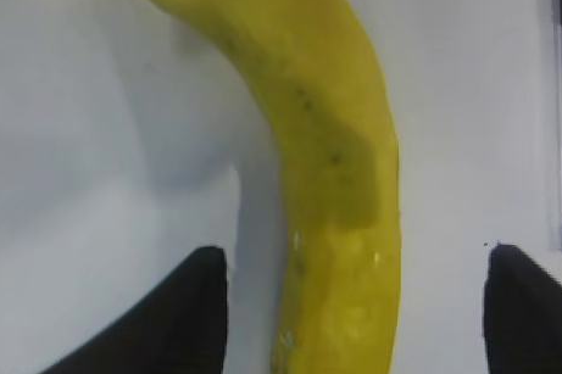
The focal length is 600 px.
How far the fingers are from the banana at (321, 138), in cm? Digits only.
4.2

